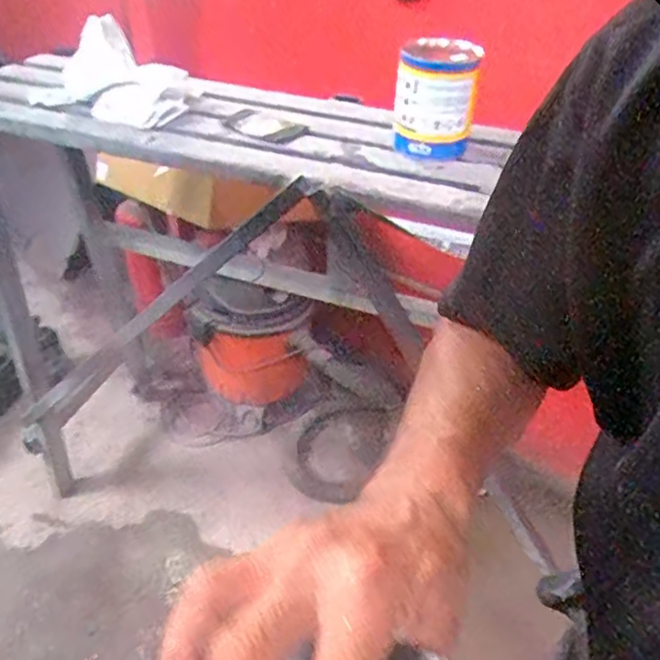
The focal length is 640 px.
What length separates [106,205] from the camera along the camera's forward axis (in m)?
1.66

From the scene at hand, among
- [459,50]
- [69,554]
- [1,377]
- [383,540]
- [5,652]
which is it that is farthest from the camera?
[1,377]

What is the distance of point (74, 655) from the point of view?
122.6 centimetres

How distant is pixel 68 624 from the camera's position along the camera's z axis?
126.3cm

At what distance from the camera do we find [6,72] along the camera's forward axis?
38.90 inches

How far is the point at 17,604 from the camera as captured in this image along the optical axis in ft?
4.22

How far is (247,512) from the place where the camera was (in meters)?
1.50

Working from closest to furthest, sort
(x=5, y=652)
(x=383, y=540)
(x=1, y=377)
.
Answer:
(x=383, y=540) < (x=5, y=652) < (x=1, y=377)

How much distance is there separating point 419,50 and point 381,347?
0.92 metres

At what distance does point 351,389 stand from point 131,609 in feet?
2.37

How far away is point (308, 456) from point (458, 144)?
0.96 meters

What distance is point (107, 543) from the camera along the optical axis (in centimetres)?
141.7

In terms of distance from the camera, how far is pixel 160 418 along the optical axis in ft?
5.54

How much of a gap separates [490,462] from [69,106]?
0.93 meters

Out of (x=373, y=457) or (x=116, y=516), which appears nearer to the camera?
(x=116, y=516)

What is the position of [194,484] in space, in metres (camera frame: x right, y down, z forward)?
(-0.325, 0.372, 1.544)

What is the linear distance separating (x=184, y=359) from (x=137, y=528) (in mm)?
482

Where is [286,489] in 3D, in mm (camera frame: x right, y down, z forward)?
(-106, 390, 1566)

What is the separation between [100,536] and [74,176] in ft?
2.66

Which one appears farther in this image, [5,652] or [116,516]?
[116,516]

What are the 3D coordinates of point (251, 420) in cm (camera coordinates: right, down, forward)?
(-20.4, 23.5, 166.9)

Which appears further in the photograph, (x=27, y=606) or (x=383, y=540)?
(x=27, y=606)

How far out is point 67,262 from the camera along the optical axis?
1.90 metres
